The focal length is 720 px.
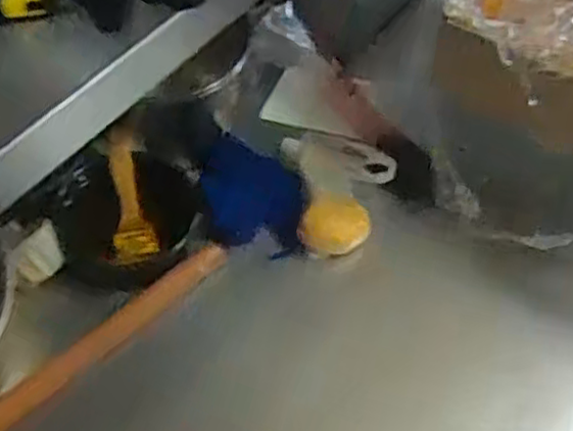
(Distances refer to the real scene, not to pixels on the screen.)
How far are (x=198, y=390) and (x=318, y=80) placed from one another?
0.476m

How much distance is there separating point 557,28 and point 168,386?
680mm

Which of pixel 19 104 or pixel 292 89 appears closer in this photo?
pixel 19 104

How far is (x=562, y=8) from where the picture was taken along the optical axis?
0.755 meters

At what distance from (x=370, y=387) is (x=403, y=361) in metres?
0.064

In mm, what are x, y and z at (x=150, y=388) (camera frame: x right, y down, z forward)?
(-192, 245, 1016)

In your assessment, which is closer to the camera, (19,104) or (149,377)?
(19,104)

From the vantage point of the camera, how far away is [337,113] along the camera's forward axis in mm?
827

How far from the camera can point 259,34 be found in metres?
0.834

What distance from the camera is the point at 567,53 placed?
2.102 feet

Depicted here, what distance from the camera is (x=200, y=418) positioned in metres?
1.032

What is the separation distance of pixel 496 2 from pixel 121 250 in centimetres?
46.0

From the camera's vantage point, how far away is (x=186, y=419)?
3.383 ft

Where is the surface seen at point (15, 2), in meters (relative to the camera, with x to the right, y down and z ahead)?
(-0.168, -0.133, 0.447)

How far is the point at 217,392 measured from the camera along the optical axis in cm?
102.8

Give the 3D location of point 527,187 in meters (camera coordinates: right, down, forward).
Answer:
(0.236, -0.028, 0.712)

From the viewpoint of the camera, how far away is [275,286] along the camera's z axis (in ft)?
3.178

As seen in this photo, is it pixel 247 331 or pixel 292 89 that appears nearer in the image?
pixel 292 89

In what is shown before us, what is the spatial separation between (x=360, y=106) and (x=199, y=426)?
0.527 meters

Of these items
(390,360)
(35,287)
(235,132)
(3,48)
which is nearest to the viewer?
(3,48)

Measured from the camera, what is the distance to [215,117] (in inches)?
31.54

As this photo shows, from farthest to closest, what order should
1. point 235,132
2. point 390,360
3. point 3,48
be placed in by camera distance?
point 390,360 → point 235,132 → point 3,48

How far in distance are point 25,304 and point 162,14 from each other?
352mm
